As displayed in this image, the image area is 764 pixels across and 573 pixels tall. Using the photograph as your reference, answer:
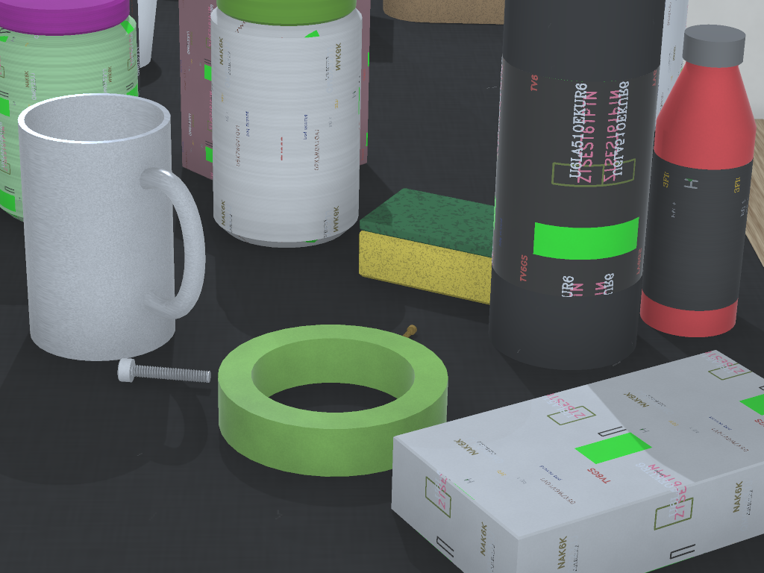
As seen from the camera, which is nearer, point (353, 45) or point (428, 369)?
point (428, 369)

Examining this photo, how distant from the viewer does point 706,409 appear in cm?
84.7

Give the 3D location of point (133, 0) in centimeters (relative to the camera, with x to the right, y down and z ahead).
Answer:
(-16.6, -19.1, 129.4)

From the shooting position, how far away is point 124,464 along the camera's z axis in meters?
0.866

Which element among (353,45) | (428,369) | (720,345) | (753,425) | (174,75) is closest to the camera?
(753,425)

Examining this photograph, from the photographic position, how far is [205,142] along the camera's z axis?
3.869ft

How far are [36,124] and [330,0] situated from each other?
0.591ft

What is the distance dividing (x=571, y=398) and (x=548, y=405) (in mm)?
13

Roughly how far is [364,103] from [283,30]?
6.63 inches

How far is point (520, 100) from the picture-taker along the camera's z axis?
0.918 metres

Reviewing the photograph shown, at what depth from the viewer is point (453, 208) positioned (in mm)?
1063

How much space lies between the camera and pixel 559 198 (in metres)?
0.924

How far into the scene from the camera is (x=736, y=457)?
0.808 meters

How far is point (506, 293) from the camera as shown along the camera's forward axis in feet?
3.157

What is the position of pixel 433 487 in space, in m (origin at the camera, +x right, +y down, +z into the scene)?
(0.021, 0.083, 0.797)

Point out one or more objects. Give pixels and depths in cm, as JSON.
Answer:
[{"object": "mug", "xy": [104, 227], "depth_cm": 93.0}, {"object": "sponge", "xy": [430, 244], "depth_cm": 103.0}]

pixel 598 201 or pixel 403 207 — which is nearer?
pixel 598 201

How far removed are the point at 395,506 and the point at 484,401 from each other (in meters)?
0.114
